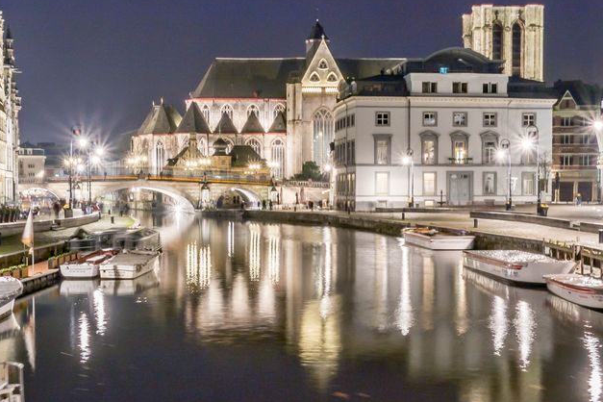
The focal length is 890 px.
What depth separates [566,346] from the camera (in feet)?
81.5

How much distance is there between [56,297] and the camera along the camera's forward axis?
3475 cm

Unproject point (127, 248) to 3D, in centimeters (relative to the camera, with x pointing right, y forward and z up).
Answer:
(-945, 4809, -259)

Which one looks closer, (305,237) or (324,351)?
(324,351)

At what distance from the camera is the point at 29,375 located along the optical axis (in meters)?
21.3

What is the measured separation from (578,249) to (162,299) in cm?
1752

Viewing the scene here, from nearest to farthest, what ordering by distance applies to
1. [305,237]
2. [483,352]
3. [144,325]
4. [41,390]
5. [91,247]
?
[41,390], [483,352], [144,325], [91,247], [305,237]

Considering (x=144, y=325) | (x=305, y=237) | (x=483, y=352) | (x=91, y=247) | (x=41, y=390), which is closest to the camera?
(x=41, y=390)

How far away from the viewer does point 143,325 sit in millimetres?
28844

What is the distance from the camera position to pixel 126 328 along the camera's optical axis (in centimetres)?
2821

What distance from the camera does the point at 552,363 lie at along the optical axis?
22.8m

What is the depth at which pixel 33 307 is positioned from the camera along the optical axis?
32.0 metres

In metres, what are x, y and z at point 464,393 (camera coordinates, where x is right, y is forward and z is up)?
(3.61, 19.62, -4.26)

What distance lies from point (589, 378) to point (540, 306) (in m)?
11.6

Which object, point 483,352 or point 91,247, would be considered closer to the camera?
point 483,352

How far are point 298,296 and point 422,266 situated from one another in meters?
11.8

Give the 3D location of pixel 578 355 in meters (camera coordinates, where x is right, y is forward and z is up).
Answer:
(7.36, 23.66, -4.11)

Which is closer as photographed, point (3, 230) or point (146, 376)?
point (146, 376)

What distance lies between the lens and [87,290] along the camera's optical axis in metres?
37.1

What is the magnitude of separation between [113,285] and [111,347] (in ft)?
48.5

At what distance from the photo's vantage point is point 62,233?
63608mm

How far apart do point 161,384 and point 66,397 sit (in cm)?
229

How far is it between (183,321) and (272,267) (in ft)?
60.0
